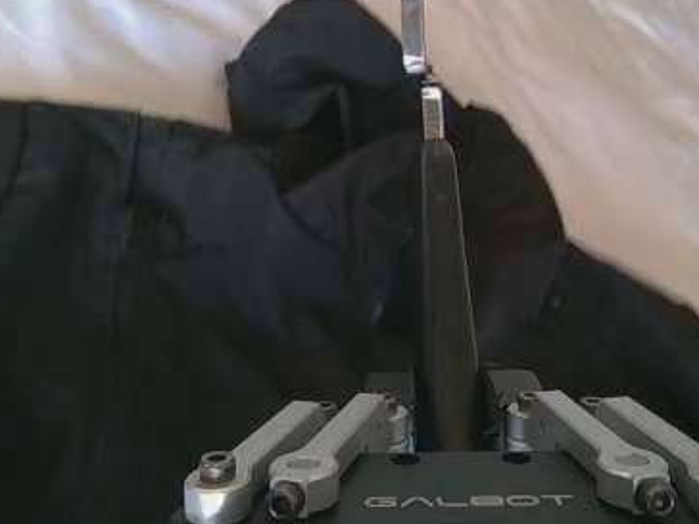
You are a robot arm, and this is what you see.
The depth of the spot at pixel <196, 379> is 39.4 centimeters.
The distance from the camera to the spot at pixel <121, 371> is 37.0 centimeters.
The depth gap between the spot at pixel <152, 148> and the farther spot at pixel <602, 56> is 56.8 centimeters.
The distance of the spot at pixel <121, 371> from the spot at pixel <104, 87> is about 20.3 centimeters.
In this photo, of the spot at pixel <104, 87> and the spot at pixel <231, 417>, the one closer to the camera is the spot at pixel <231, 417>.
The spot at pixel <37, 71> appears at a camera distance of 46.0 centimeters.
